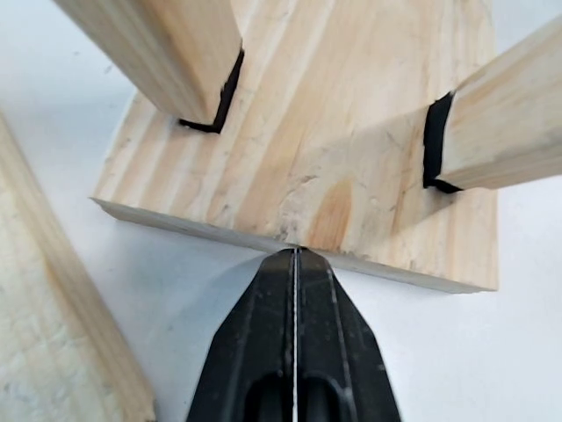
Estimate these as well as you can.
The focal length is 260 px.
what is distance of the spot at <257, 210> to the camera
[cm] 9.5 centimeters
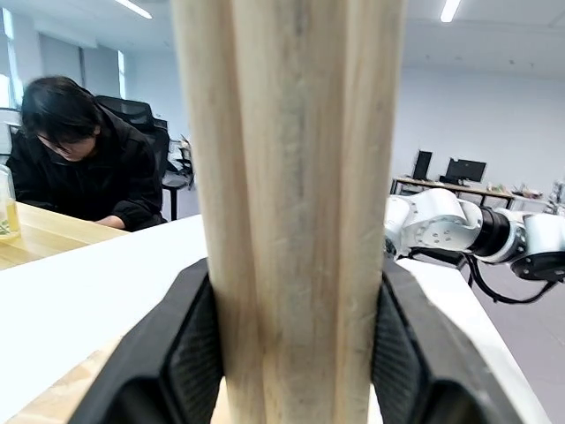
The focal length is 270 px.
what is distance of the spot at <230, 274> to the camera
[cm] 6.8 centimeters
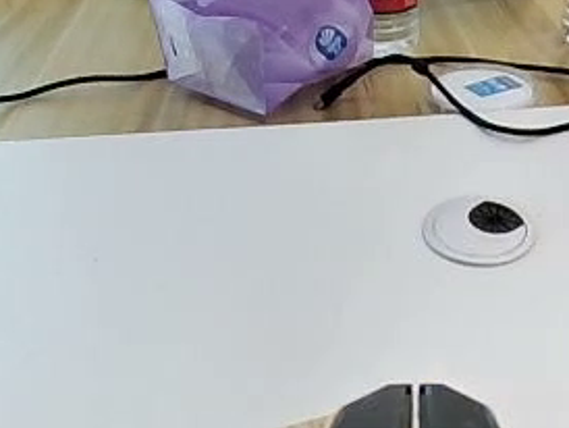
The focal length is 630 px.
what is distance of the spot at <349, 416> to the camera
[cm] 7.9 centimeters
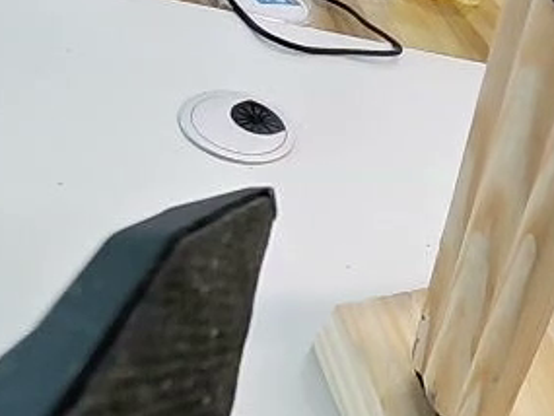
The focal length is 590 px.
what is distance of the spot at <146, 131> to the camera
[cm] 31.0 centimeters
